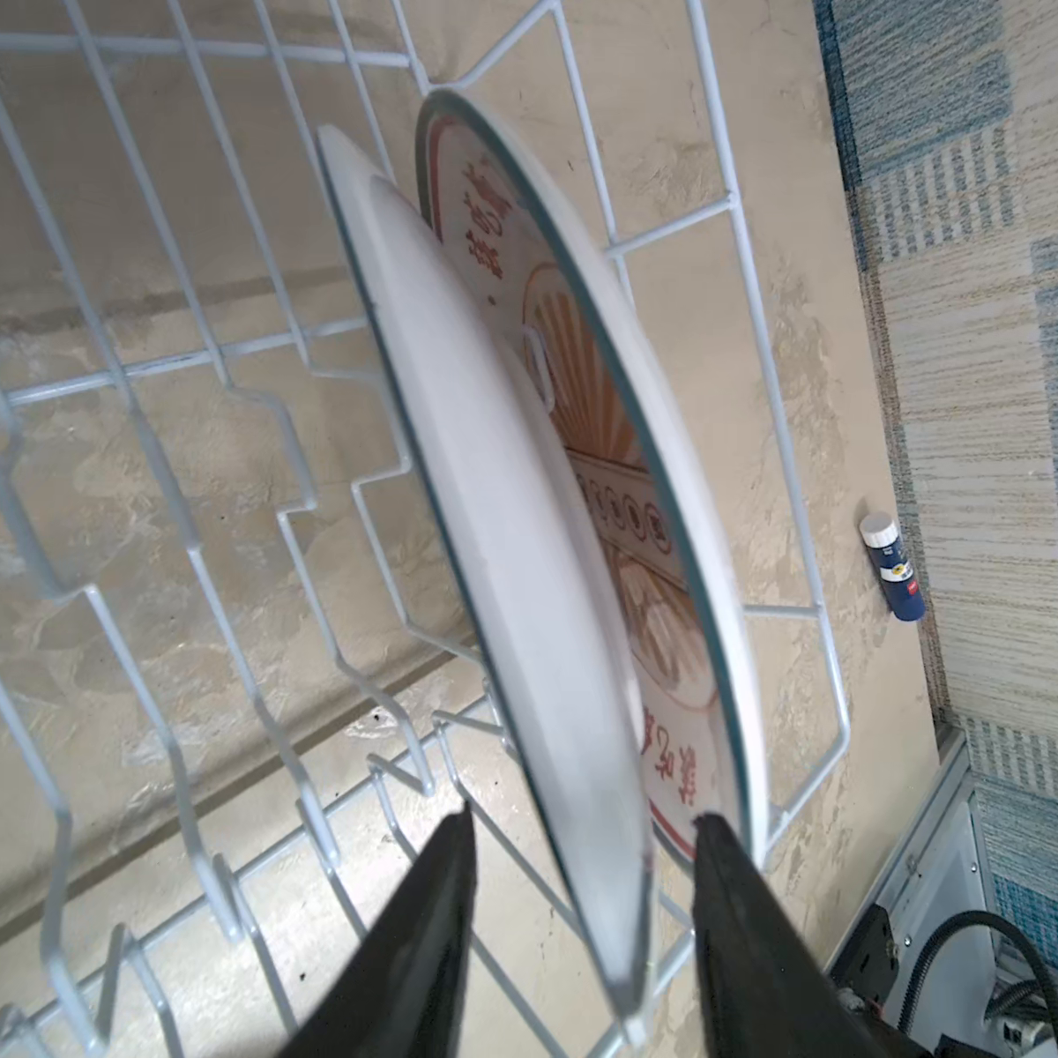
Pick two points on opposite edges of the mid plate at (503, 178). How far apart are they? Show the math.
Actual span: about 12.9 cm
Edge pixels: (470, 100), (758, 856)
Apparent span = sqrt((758 - 470)^2 + (856 - 100)^2) = 809 px
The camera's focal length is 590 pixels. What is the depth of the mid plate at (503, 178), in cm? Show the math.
Depth = focal length * actual span / apparent span = 590 * 12.9 / 809 = 9.4 cm
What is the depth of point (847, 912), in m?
0.471
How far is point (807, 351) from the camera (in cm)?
42.9
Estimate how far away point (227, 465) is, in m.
0.204
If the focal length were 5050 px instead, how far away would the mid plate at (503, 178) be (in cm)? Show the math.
Depth = focal length * actual span / apparent span = 5050 * 12.9 / 809 = 80.5 cm
